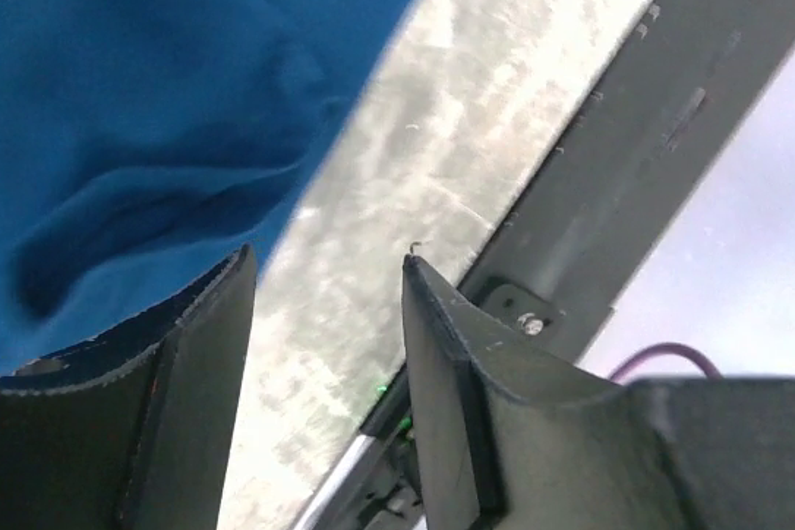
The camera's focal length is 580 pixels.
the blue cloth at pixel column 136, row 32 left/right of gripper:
left
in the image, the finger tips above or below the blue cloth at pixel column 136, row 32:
below
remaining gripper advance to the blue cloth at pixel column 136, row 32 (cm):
7.5
